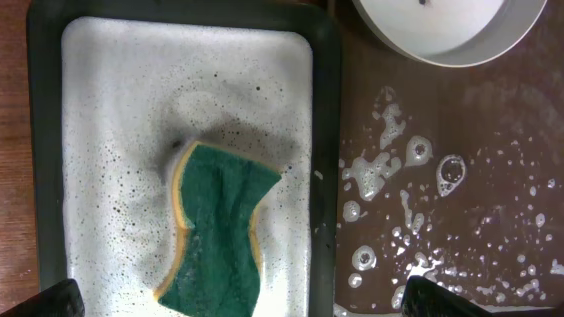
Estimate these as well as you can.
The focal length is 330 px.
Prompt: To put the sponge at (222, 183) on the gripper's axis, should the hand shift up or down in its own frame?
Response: Go down.

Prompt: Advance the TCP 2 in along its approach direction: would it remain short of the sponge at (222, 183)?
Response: Yes.

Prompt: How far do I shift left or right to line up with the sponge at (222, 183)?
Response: Maybe 0.6 in left.

